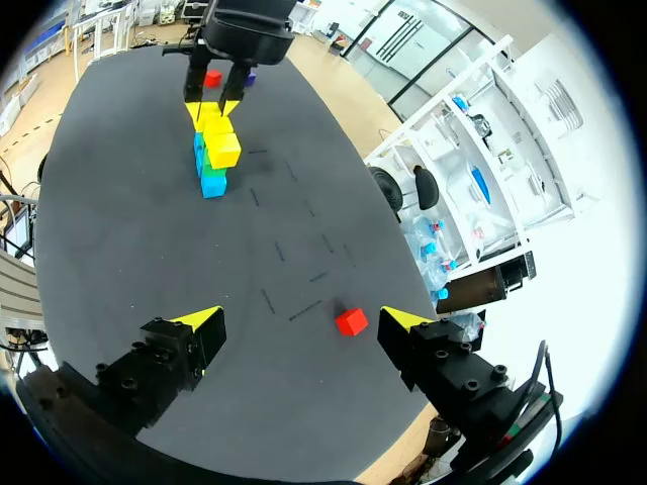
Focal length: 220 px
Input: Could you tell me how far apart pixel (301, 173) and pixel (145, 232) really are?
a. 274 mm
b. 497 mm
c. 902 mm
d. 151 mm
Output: a
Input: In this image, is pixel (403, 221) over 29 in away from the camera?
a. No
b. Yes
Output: b
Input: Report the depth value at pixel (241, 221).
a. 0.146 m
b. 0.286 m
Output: b
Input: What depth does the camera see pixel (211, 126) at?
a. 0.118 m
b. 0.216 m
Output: b
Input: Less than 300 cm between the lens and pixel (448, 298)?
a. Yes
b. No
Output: a
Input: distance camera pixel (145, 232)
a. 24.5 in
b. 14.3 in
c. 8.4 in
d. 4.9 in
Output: c
